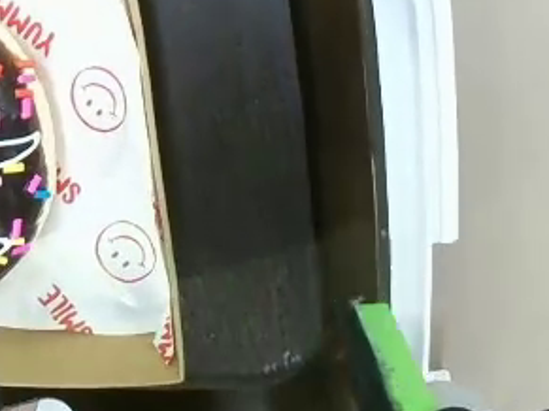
1. What distance separates the point at (517, 342) from the camera? I need it in centimeters.
46.2 cm.
2. how much deeper in the frame is the point at (497, 285) than the point at (466, 14)
I need it in centimeters.
6.9 cm.
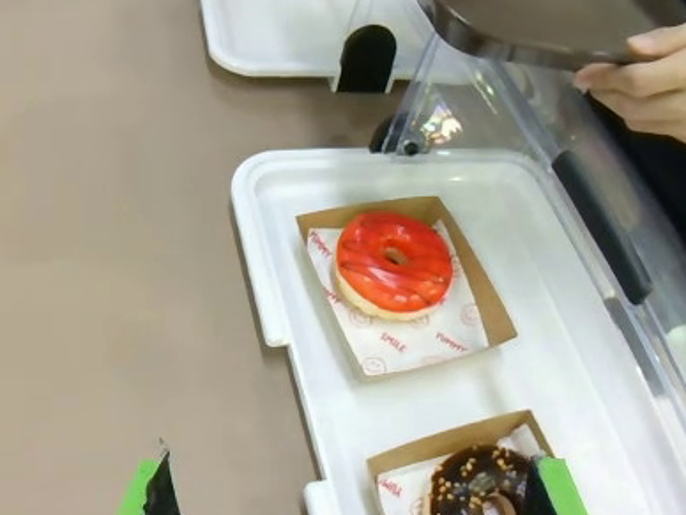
3. What distance separates the point at (237, 402) from the camera? I need it in centimeters.
41.9 cm.
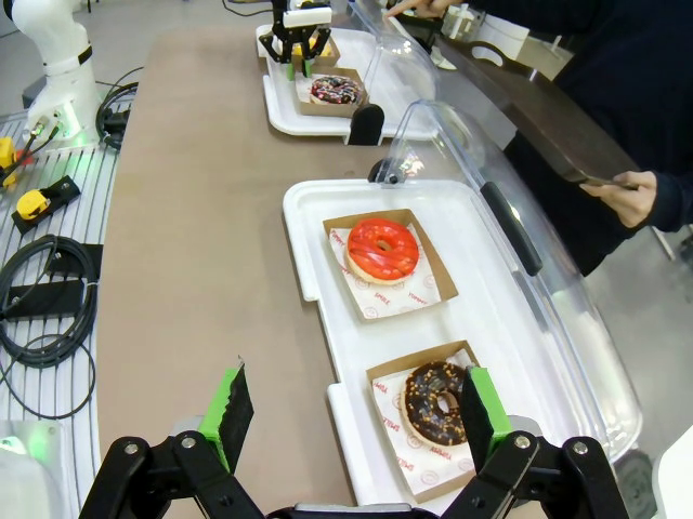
4. What distance separates the point at (414, 290) from the camera? I need it in centimeters.
48.0 cm.
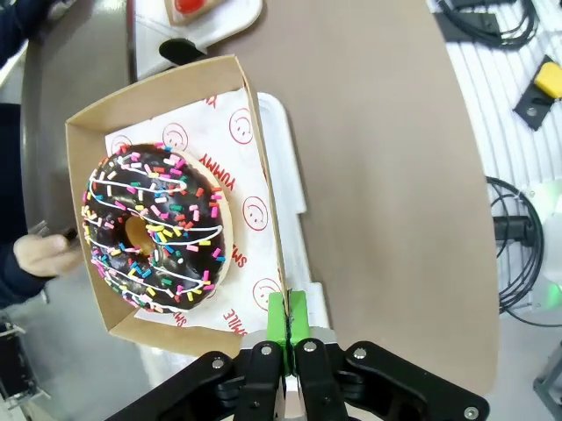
5. What distance separates the point at (506, 238) from the camera? I need it in centimeters.
44.0 cm.
